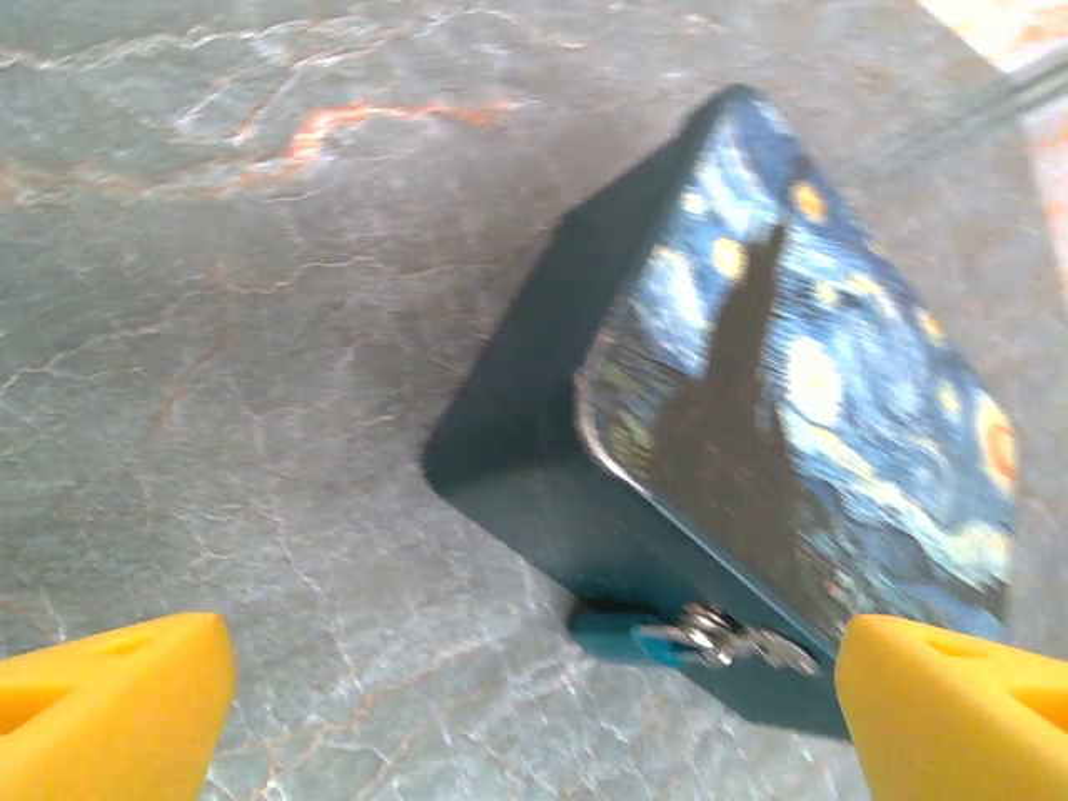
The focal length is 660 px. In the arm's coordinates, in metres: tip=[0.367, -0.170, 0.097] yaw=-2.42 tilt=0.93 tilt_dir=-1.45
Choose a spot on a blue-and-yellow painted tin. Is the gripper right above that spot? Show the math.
Blue-and-yellow painted tin: pixel (783, 401)
Spot straight below the gripper: (327, 622)
Error right in the image ≈ 0.082 m
Error up in the image ≈ 0.051 m
Image right, in the arm's axes = (cos(yaw), sin(yaw)) = (cos(-2.42), sin(-2.42)) = (-0.751, -0.661)
Image up, in the arm's axes = (-sin(yaw), cos(yaw)) = (0.661, -0.751)
Move = error right · image right + error up · image up = 0.082 · (-0.751, -0.661) + 0.051 · (0.661, -0.751) = (-0.028, -0.093) m
New position = tip + move = (0.367, -0.170) + (-0.028, -0.093) = (0.339, -0.263) m
Distance to move = √((-0.028)² + (-0.093)²) = 0.097 m
Lined up (within 0.02 m)? 0.097 ≥ 0.02, so no
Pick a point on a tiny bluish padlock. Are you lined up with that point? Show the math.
Tiny bluish padlock: pixel (636, 636)
Spot straight below the gripper: (327, 622)
Error right in the image ≈ 0.079 m
Error up in the image ≈ -0.006 m
Image right, in the arm's axes = (cos(yaw), sin(yaw)) = (cos(-2.42), sin(-2.42)) = (-0.751, -0.661)
Image up, in the arm's axes = (-sin(yaw), cos(yaw)) = (0.661, -0.751)
Move = error right · image right + error up · image up = 0.079 · (-0.751, -0.661) + (-0.006) · (0.661, -0.751) = (-0.063, -0.048) m
New position = tip + move = (0.367, -0.170) + (-0.063, -0.048) = (0.304, -0.218) m
Distance to move = √((-0.063)² + (-0.048)²) = 0.079 m
Lined up (within 0.02 m)? 0.079 ≥ 0.02, so no
